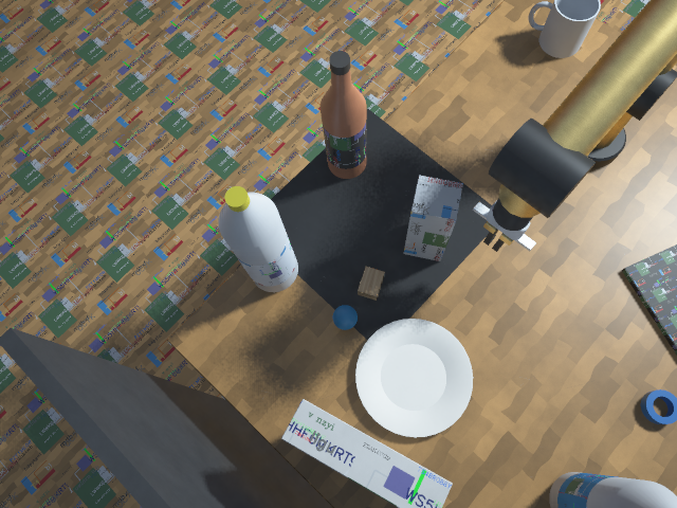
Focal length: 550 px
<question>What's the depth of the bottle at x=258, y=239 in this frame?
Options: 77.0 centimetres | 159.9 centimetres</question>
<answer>77.0 centimetres</answer>
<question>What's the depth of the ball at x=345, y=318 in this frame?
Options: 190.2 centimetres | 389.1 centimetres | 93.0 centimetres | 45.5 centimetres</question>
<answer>93.0 centimetres</answer>
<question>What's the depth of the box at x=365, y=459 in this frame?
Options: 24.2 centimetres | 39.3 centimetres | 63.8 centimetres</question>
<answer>63.8 centimetres</answer>
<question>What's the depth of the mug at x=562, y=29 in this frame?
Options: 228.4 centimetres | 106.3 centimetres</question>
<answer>106.3 centimetres</answer>
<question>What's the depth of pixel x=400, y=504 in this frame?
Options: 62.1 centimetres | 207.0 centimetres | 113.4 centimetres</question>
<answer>62.1 centimetres</answer>
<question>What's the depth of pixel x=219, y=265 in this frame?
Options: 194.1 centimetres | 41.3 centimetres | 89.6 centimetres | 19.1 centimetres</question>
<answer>194.1 centimetres</answer>
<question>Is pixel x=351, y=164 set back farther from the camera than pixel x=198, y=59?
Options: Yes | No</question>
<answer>No</answer>
